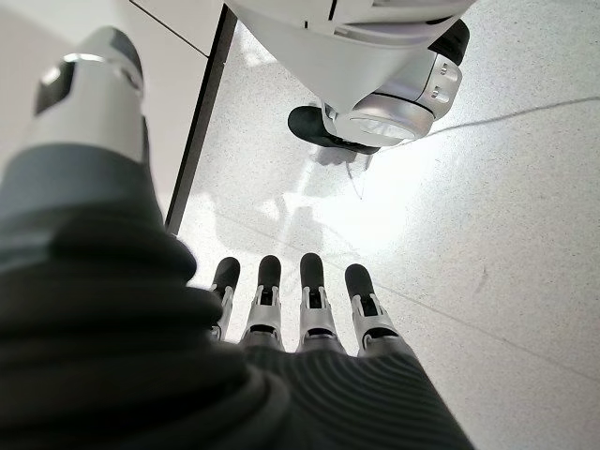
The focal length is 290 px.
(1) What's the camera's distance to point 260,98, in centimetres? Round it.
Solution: Point 260,98 appears at a camera distance of 62 centimetres.
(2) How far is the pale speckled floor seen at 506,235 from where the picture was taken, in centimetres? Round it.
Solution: From the lens, the pale speckled floor seen at 506,235 is about 56 centimetres away.
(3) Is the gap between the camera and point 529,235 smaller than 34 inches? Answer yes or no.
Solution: Yes
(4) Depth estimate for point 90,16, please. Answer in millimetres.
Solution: In camera coordinates, point 90,16 has a depth of 339 millimetres.
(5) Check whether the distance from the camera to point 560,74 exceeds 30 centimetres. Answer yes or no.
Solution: Yes
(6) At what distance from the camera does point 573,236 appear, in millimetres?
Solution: Relative to the camera, point 573,236 sits at a depth of 537 millimetres.
